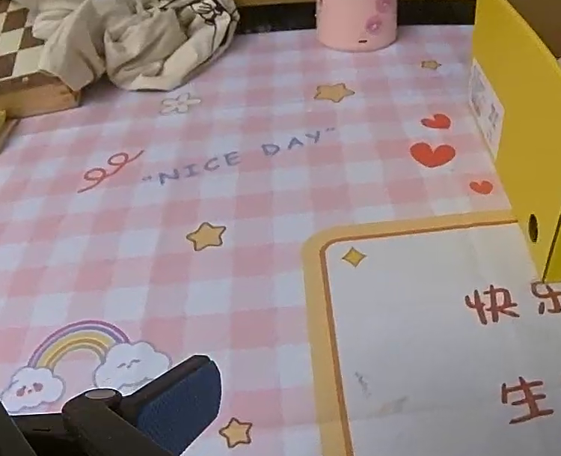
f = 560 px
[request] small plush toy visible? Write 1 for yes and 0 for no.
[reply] 0
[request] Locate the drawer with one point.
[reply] No drawer in view, so I can't say.
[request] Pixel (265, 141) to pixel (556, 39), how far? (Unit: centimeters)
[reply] The vector from pixel (265, 141) to pixel (556, 39) has a length of 24.9 centimeters.
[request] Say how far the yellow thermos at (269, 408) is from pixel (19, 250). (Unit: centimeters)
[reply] The camera can't see the yellow thermos from here.
